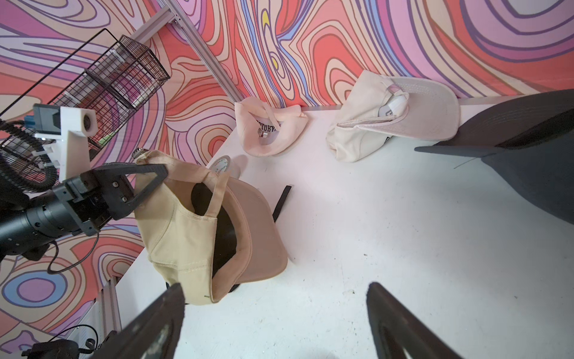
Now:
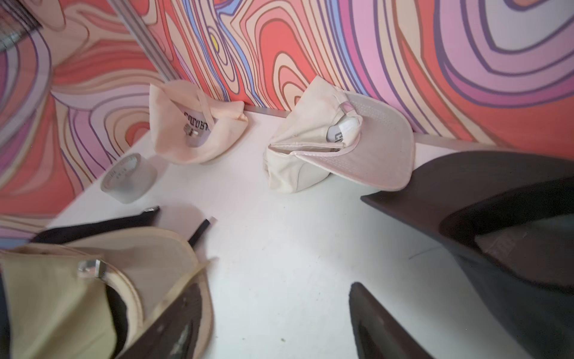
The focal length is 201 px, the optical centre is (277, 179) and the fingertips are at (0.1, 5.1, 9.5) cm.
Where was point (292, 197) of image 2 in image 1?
[356, 164]
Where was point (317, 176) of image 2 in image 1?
[375, 145]
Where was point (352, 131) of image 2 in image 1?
[401, 106]
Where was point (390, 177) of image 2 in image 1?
[439, 132]
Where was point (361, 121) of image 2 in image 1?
[407, 97]
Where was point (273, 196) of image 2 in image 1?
[340, 165]
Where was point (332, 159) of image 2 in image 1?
[387, 126]
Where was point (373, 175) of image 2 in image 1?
[423, 132]
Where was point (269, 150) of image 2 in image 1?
[337, 128]
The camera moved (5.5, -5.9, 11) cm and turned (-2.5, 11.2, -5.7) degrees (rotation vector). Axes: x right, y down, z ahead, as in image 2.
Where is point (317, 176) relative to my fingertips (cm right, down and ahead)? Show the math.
Match in image 1: (375, 145)
Lens distortion: small, but non-square pixels can throw off triangulation
Estimated depth: about 30.1 cm
Right of the camera: about 6.1 cm
Down from the camera: about -0.3 cm
From the fingertips = (right, down, depth) - fingertips = (6.1, -0.3, 30.1) - (0.1, 5.1, 9.5) = (6.0, -5.4, 20.6) cm
If I closed now, would that point be between the fingertips? no
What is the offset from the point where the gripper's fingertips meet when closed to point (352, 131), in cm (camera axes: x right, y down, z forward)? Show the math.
Match in image 1: (401, 106)
Lens distortion: small, but non-square pixels can throw off triangulation
Estimated depth: about 29.4 cm
Right of the camera: about 11.0 cm
Down from the camera: about -6.5 cm
From the fingertips = (right, down, depth) - fingertips = (11.0, -6.5, 29.4) - (0.1, 5.1, 9.5) = (10.9, -11.6, 19.9) cm
If I closed now, would that point be between the fingertips? no
